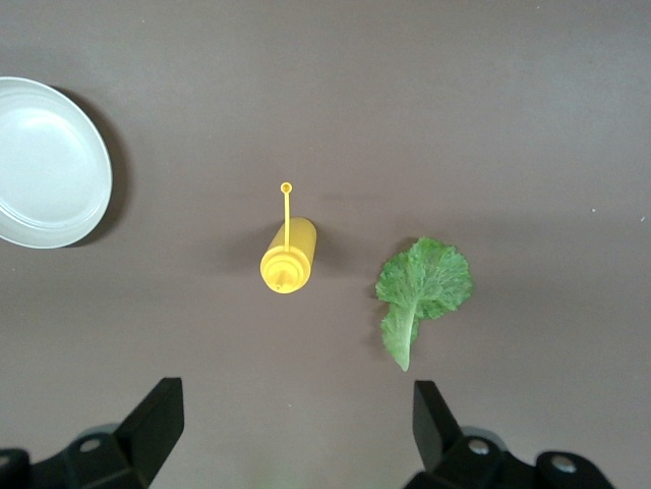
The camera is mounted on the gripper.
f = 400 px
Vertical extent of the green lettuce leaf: 1.6 in
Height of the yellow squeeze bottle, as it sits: 6.1 in
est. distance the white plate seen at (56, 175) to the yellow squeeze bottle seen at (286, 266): 13.4 in
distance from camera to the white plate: 19.1 in
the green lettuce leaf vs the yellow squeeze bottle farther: The green lettuce leaf
